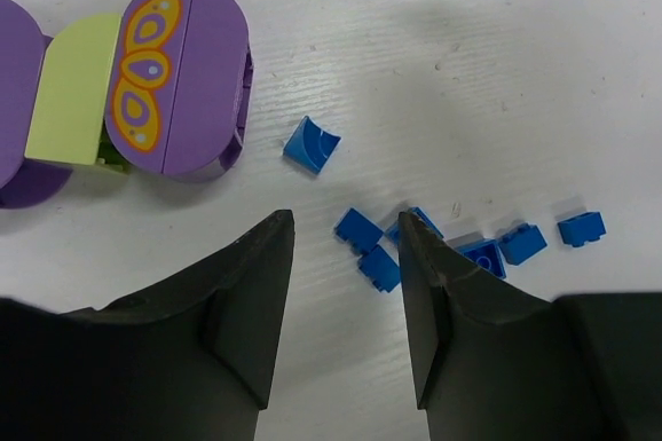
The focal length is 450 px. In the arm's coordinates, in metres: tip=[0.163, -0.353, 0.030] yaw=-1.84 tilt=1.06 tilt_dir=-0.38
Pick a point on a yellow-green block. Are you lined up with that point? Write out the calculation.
Yellow-green block: pixel (67, 120)
Going straight down, the gripper lands at: (343, 223)
Error right in the image ≈ -0.085 m
Error up in the image ≈ 0.029 m
Image right, in the arm's axes = (cos(yaw), sin(yaw)) = (cos(-1.84), sin(-1.84)) = (-0.266, -0.964)
Image up, in the arm's axes = (-sin(yaw), cos(yaw)) = (0.964, -0.266)
Move = error right · image right + error up · image up = -0.085 · (-0.266, -0.964) + 0.029 · (0.964, -0.266) = (0.051, 0.074) m
New position = tip + move = (0.163, -0.353) + (0.051, 0.074) = (0.214, -0.279) m
Length of the move = √(0.051² + 0.074²) = 0.090 m
Lined up (within 0.02 m)? 0.090 ≥ 0.02, so no
